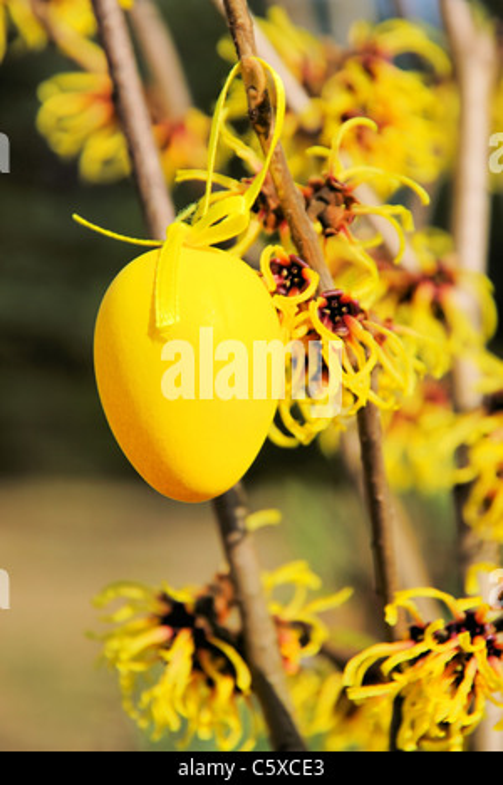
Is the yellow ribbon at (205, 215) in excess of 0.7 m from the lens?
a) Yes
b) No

b)

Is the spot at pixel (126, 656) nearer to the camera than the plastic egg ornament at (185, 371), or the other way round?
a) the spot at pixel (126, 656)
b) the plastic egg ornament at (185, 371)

b)

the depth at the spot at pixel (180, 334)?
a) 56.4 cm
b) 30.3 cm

b)

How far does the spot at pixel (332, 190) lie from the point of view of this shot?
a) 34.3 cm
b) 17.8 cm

a)

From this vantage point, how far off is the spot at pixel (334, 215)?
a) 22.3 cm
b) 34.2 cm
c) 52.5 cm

b)

